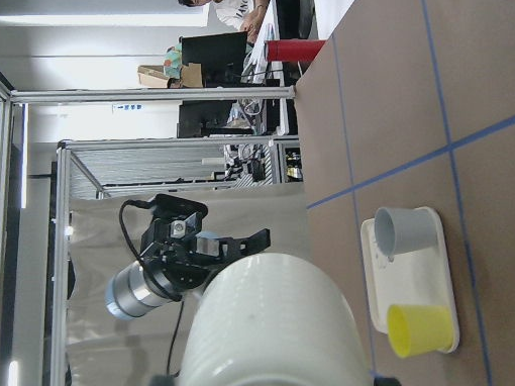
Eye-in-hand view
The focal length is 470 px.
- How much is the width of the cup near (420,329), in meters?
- Approx. 0.094 meters
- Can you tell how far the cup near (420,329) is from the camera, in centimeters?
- Approx. 67.9 centimeters
